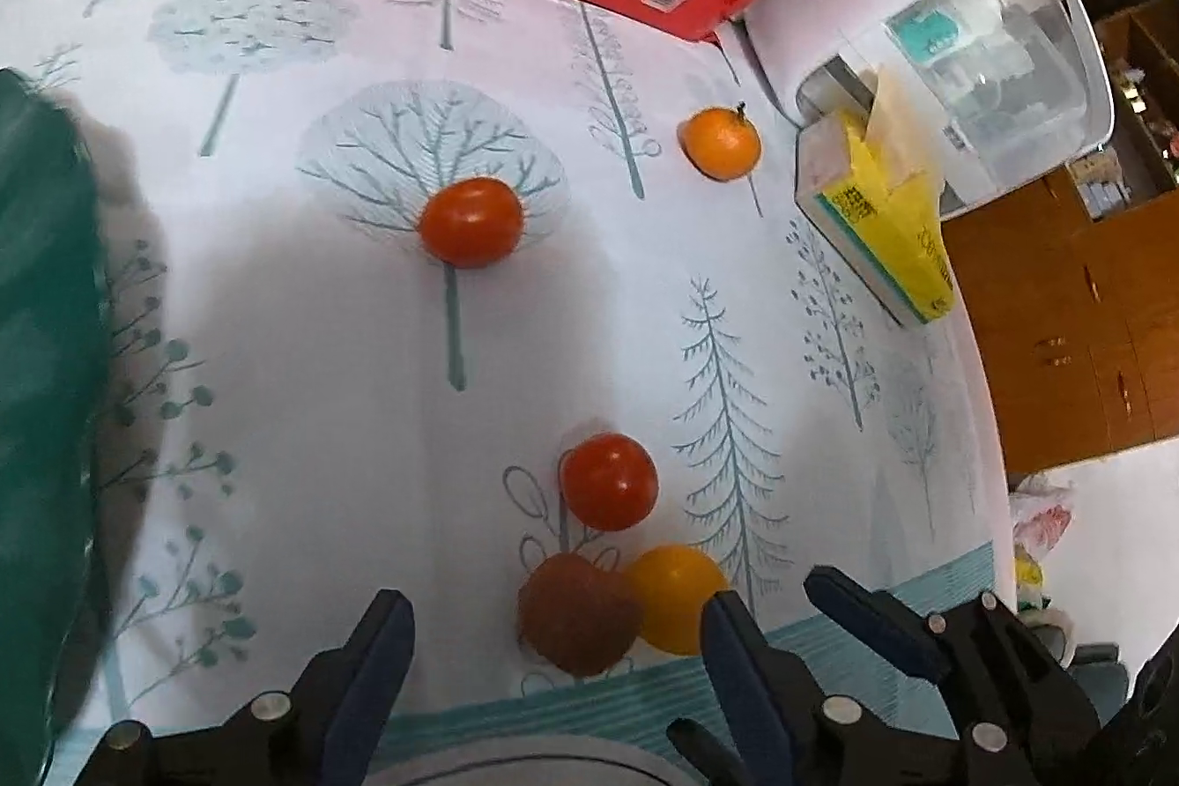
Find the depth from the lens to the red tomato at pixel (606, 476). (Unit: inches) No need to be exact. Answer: It's roughly 6 inches from the lens.
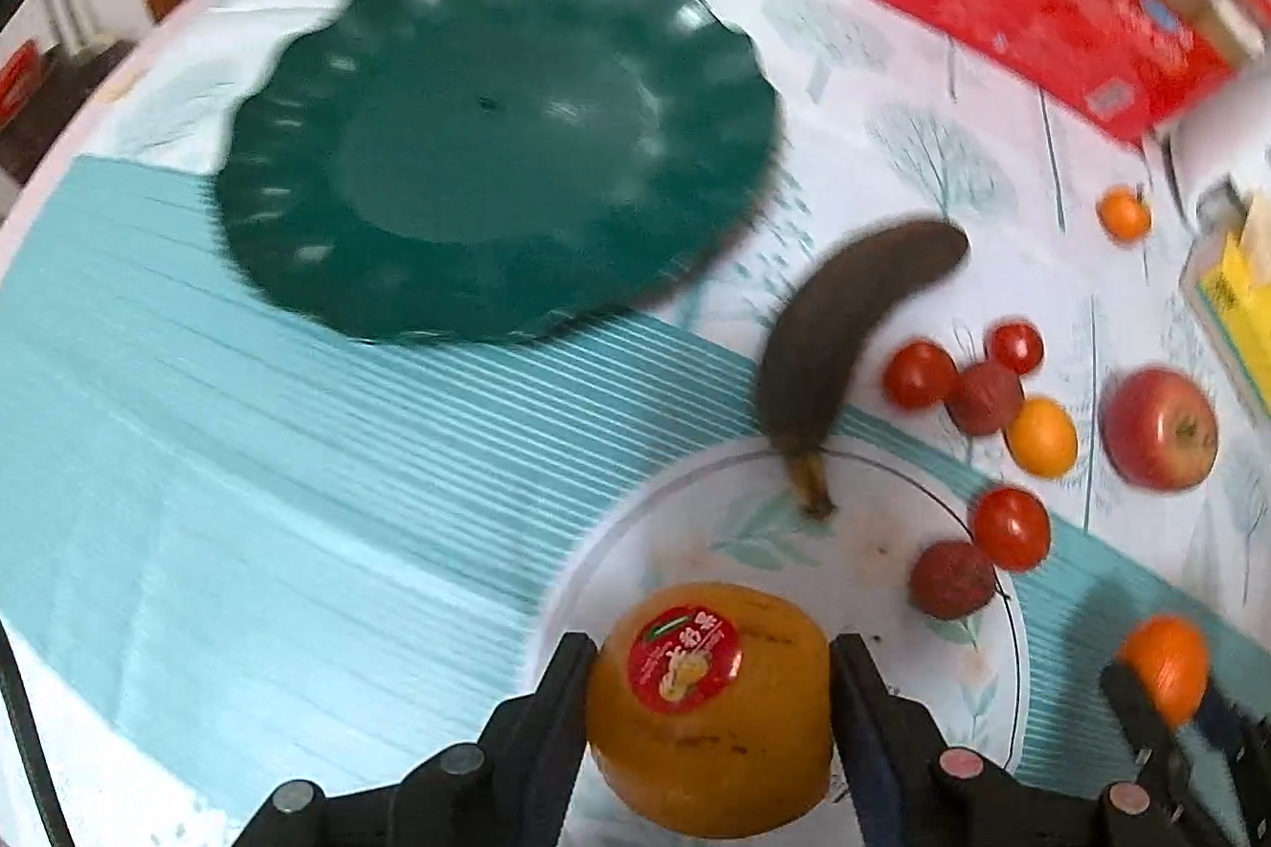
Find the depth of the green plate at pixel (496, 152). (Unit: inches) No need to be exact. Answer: It's roughly 8 inches from the lens.
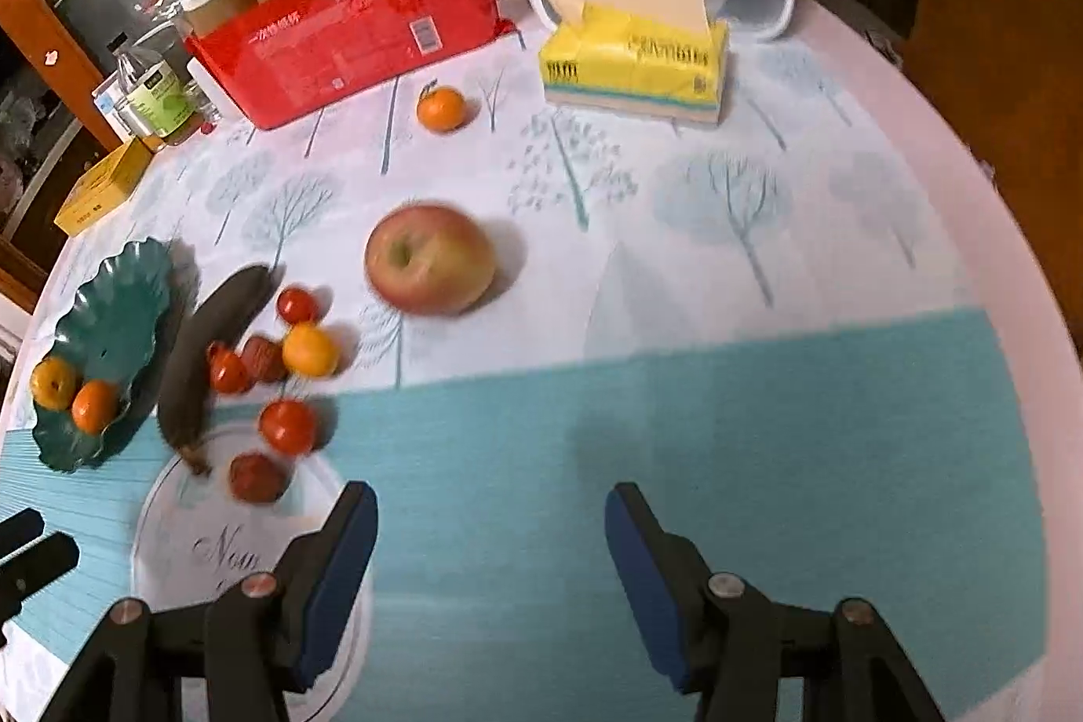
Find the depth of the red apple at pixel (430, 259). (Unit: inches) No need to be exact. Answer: It's roughly 9 inches from the lens.
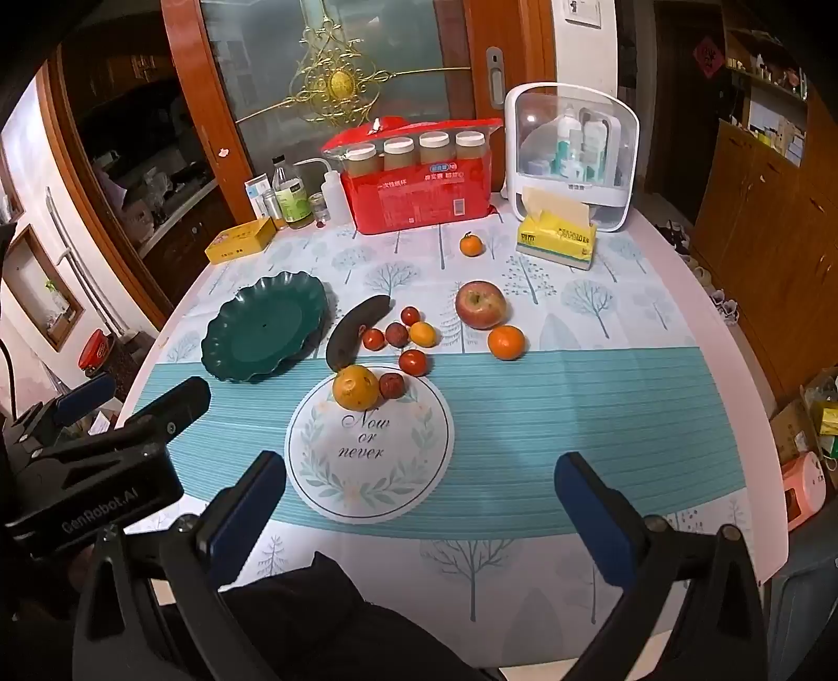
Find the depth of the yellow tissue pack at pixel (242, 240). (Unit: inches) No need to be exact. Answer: It's roughly 26 inches from the lens.
